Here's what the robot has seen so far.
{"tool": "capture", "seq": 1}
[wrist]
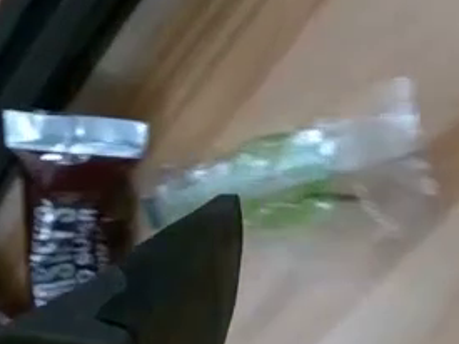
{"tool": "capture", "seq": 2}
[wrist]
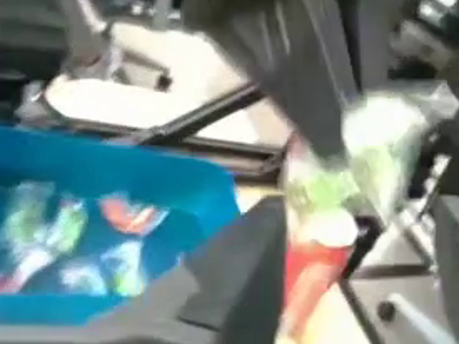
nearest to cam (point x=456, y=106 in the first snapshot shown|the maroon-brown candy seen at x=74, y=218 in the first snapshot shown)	Point x=456, y=106 in the first snapshot shown
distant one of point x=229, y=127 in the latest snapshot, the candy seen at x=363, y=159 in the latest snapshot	Point x=229, y=127 in the latest snapshot
